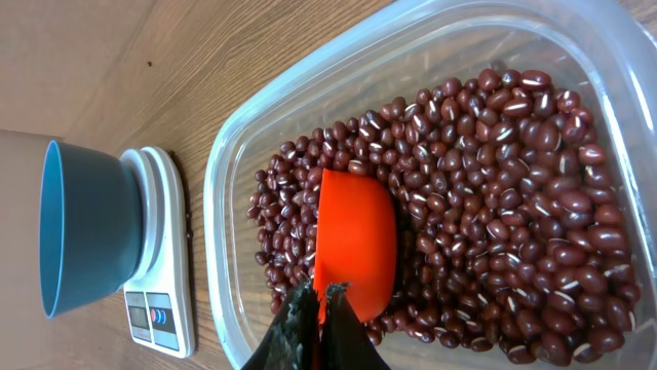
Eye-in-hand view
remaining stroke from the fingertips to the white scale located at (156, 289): 187 mm
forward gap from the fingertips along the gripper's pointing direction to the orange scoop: 30 mm
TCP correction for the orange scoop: 11 mm right, then 6 mm up
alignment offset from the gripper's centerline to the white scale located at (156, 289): 172 mm left, then 165 mm down
